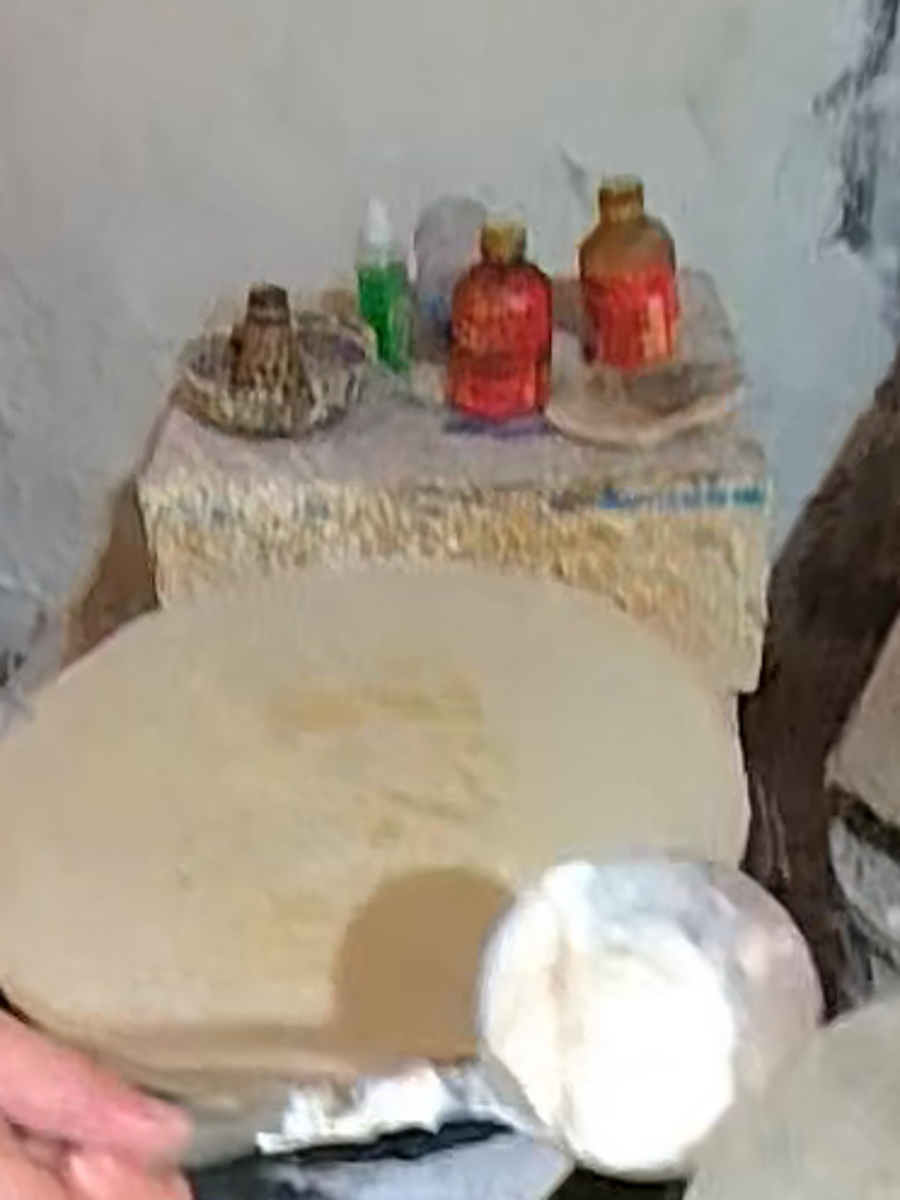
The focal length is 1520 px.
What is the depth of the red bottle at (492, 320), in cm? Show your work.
Edge pixels: (507, 219), (496, 423)
True size ≈ 14.0 cm
Size in pixels = sqrt((507 - 496)^2 + (423 - 219)^2) = 204 px
Distance = focal length * true size / size in pixels = 1520 * 14.0 / 204 = 104.3 cm
